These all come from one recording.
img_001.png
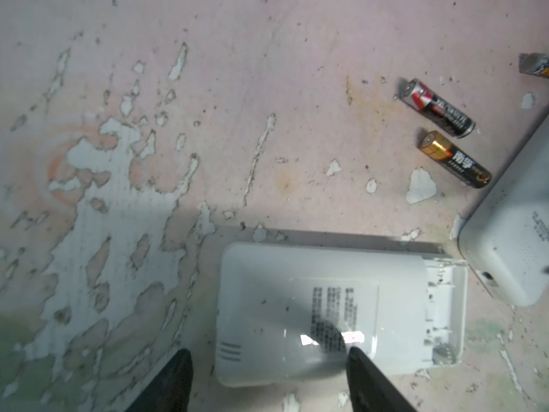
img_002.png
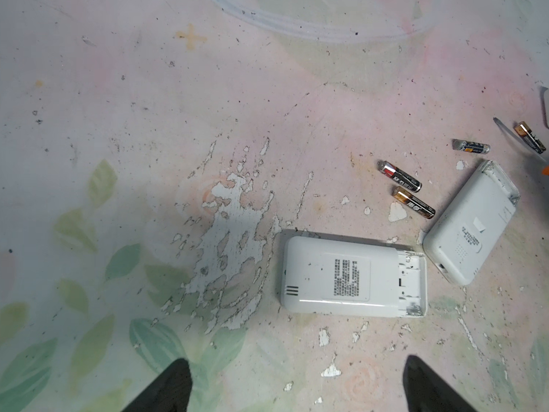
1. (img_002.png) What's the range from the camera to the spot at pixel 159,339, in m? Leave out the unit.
0.167
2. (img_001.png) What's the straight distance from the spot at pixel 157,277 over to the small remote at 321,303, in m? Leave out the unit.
0.069
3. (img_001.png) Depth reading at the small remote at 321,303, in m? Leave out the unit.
0.093
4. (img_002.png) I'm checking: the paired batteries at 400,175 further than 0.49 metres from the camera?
no
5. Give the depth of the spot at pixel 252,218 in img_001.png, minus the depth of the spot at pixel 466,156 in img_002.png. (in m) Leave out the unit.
-0.153
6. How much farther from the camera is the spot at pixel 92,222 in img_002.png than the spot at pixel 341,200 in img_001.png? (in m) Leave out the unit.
0.059
